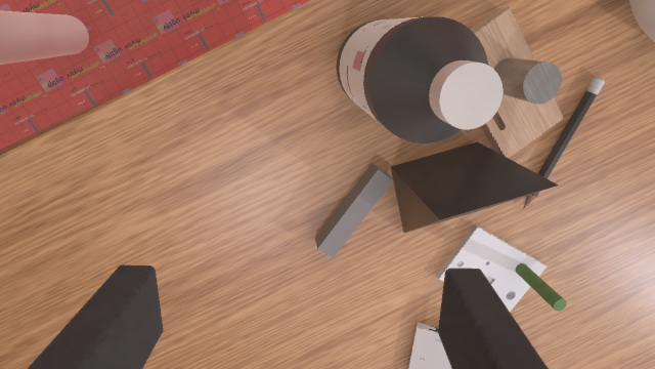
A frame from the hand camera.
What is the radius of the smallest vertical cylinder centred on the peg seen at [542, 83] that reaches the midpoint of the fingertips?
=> Approx. 7.5 inches
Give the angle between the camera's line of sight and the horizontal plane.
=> Approx. 68 deg
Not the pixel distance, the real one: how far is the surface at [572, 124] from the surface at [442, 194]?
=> Approx. 6.6 inches
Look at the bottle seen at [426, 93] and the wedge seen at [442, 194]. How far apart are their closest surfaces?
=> Approx. 2.1 inches
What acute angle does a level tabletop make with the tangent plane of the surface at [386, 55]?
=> Approx. 57 deg
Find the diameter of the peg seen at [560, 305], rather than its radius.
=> Approx. 0.5 inches
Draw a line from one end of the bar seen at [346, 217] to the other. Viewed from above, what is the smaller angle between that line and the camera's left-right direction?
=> Approx. 54 deg
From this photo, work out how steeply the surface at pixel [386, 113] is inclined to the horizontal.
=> Approx. 56 deg
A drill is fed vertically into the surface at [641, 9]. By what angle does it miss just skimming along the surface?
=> Approx. 22 deg
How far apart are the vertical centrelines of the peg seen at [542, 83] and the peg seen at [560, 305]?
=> Approx. 7.7 inches
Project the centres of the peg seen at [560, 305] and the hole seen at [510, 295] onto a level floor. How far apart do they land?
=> Approx. 1.3 inches
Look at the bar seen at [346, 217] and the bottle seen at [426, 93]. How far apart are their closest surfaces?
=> Approx. 1.9 inches
